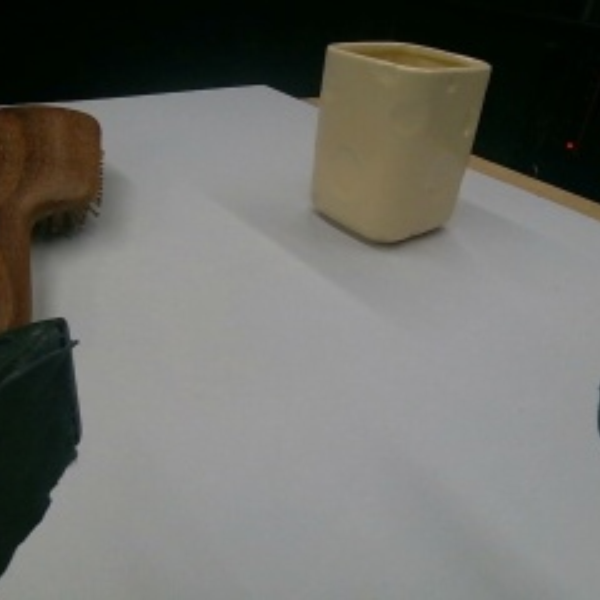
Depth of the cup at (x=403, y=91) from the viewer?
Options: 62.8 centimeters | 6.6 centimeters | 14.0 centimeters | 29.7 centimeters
29.7 centimeters

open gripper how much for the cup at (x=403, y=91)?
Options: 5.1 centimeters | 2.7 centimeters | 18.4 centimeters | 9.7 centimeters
9.7 centimeters

